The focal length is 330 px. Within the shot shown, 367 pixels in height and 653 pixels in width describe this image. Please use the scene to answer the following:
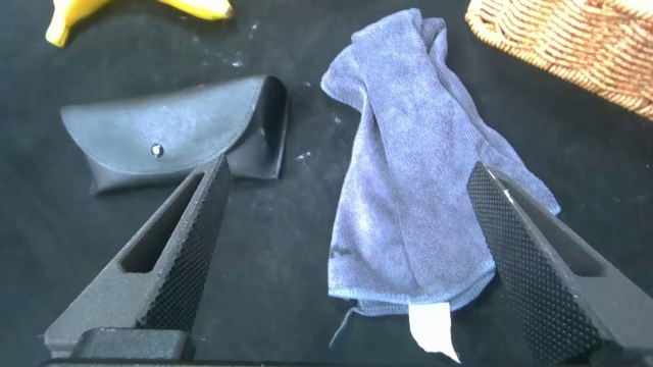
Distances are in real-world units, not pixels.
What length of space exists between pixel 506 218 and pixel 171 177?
0.736ft

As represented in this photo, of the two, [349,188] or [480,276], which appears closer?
[480,276]

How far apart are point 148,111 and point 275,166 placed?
10.0cm

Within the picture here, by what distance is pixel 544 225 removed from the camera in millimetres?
93

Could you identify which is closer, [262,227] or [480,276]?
[480,276]

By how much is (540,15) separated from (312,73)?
0.491 ft

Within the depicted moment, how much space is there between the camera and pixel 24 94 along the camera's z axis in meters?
0.32

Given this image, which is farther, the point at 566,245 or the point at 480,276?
the point at 480,276

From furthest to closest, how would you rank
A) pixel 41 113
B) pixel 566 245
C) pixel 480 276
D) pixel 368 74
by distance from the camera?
pixel 41 113 > pixel 368 74 > pixel 480 276 > pixel 566 245

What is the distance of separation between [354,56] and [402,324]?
0.576ft

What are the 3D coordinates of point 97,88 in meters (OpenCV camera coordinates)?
(-0.206, -0.090, 0.299)

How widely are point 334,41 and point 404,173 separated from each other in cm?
13.4

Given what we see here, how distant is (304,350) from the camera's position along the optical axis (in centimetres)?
21.3

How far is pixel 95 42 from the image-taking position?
0.31 m

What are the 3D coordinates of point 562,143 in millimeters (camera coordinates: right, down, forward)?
(150, -28, 207)

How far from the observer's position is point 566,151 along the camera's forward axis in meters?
0.20

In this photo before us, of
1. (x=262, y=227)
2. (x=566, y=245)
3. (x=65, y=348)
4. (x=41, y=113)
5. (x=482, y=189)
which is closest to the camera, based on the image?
(x=65, y=348)

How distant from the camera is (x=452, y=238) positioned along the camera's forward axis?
0.18m

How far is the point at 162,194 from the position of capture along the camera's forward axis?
0.26 metres

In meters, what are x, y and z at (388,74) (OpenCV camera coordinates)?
(0.038, -0.067, 0.196)

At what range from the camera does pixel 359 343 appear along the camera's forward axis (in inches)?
8.16

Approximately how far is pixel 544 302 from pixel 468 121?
5.41 inches

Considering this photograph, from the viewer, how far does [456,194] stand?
19.4 cm
